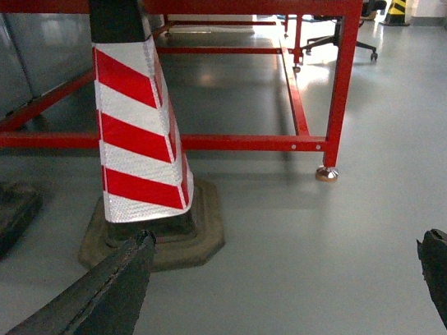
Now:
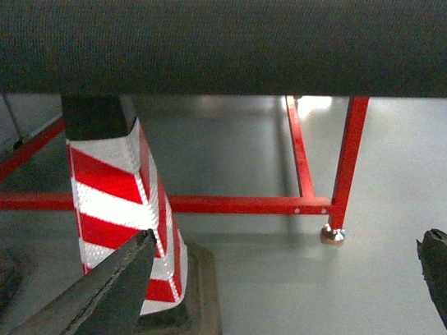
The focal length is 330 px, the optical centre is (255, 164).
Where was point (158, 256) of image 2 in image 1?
[169, 160]
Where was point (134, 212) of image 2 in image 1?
[149, 115]
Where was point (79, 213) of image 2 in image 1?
[101, 115]
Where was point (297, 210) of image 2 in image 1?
[293, 146]
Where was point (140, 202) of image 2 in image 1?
[155, 106]
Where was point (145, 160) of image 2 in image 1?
[158, 72]
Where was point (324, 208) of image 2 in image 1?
[318, 145]
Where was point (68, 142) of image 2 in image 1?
[94, 45]
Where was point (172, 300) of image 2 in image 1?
[181, 207]
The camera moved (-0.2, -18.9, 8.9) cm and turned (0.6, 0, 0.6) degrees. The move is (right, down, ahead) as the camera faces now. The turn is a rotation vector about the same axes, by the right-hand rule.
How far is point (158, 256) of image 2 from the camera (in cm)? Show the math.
In image 1: (169, 160)
Lens distortion: small
Corrected for the turn = (169, 160) rotated by (-0.6, 0, -0.6) degrees = (169, 164)
Disparity in y = 164 - 256 = -92 px
Pixels from centre = 164 - 164 = 0 px
Depth = (focal length * move down - pixels from centre * move ahead) / disparity = (330 * (-18.9) - 0 * 8.9) / (-92) = (-6237 - 0) / (-92) = -6237 / (-92) = 67.8 cm
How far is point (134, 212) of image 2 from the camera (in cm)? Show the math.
In image 1: (149, 115)
Lens distortion: small
Corrected for the turn = (149, 115) rotated by (-0.6, 0, -0.6) degrees = (149, 120)
Disparity in y = 120 - 212 = -92 px
Pixels from centre = 120 - 164 = -44 px
Depth = (focal length * move down - pixels from centre * move ahead) / disparity = (330 * (-18.9) - (-44) * 8.9) / (-92) = (-6237 - (-391.6)) / (-92) = -5845.4 / (-92) = 63.5 cm
